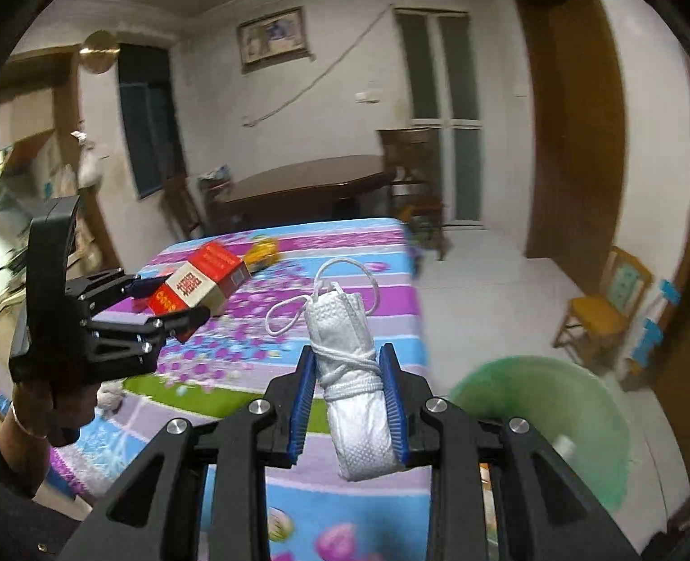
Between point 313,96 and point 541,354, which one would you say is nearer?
point 541,354

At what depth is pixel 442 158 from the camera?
2046 millimetres

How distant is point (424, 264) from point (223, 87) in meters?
2.233

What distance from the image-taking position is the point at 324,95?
1815 millimetres

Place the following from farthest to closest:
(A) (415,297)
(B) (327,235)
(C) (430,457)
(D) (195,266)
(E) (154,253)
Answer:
(E) (154,253) → (B) (327,235) → (A) (415,297) → (D) (195,266) → (C) (430,457)

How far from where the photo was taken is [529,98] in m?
1.200

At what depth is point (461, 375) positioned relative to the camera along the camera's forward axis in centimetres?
101.0

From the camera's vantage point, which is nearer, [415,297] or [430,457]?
[430,457]

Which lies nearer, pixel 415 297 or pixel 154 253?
pixel 415 297

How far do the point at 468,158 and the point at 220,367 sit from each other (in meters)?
2.355

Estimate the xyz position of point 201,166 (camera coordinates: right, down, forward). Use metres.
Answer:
(-1.311, -1.048, 2.126)

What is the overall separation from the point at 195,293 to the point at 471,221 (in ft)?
8.164

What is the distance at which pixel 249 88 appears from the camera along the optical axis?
1797mm

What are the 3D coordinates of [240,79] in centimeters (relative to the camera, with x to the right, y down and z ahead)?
(-88.5, -169.6, 175.4)

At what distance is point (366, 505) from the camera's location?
0.164 m

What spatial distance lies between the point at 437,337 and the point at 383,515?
1145 mm

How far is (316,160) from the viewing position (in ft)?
6.829

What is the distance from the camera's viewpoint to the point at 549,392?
0.817 ft

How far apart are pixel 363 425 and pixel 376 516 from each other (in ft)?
0.488

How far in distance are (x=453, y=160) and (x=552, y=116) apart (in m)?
0.973

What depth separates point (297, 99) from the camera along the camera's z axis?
6.064 feet

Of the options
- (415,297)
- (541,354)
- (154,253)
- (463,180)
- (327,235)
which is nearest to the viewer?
(415,297)

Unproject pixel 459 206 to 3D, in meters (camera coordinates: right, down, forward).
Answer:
(1.007, -0.657, 2.240)
